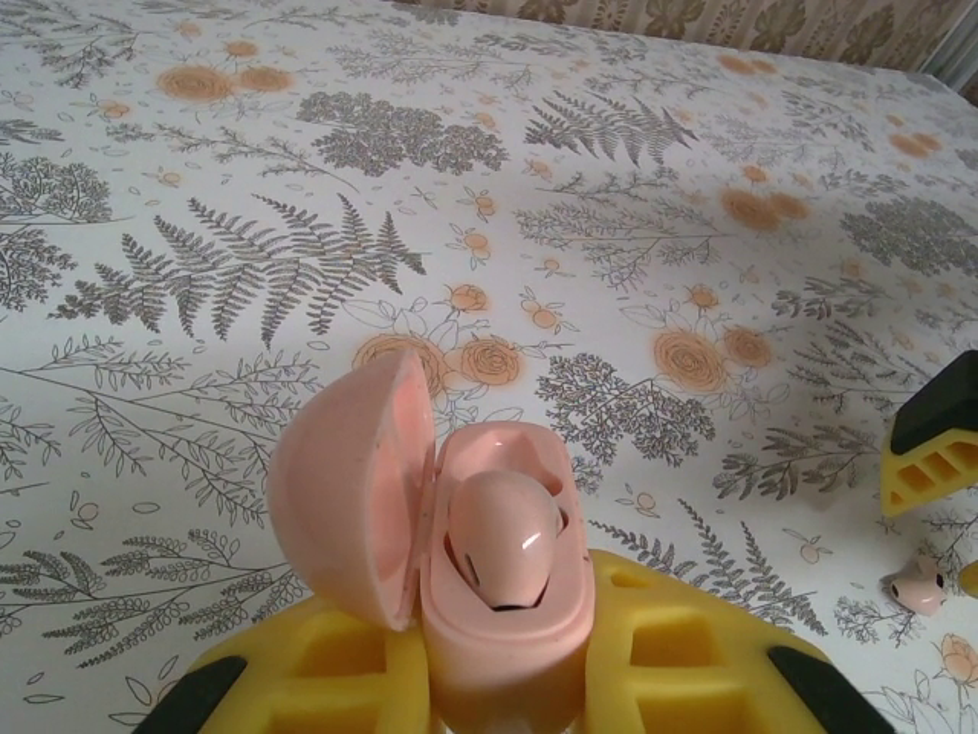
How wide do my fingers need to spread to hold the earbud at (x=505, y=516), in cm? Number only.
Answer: 1.2
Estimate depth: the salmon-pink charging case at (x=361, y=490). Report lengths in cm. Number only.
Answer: 6.2
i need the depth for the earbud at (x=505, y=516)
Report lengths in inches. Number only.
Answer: 2.5
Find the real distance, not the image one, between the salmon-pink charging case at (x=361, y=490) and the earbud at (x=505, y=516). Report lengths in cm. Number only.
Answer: 1.6
